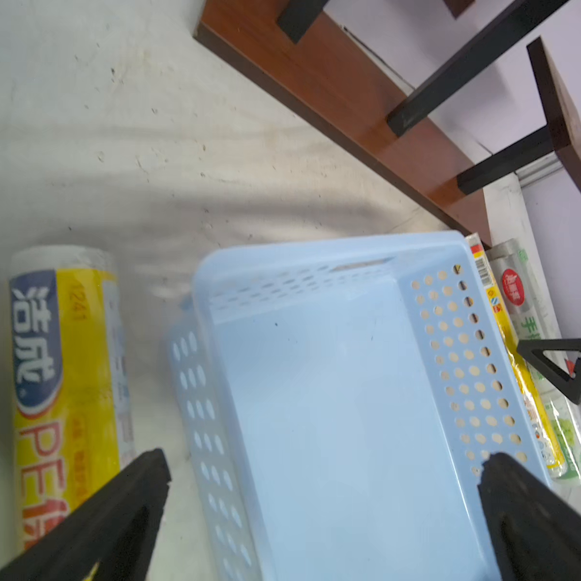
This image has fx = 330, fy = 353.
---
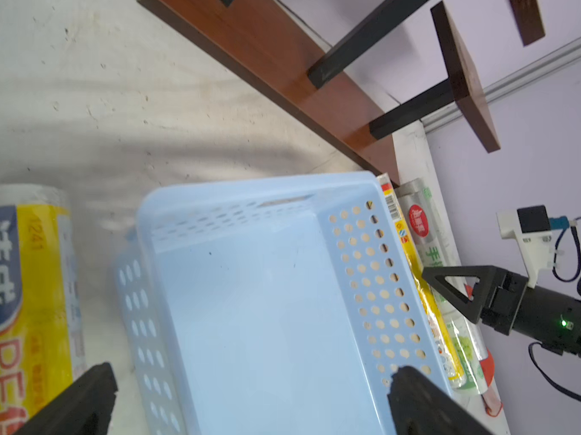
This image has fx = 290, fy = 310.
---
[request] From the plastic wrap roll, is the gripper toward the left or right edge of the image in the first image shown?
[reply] Right.
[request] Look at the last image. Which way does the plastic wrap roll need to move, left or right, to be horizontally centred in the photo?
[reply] Right.
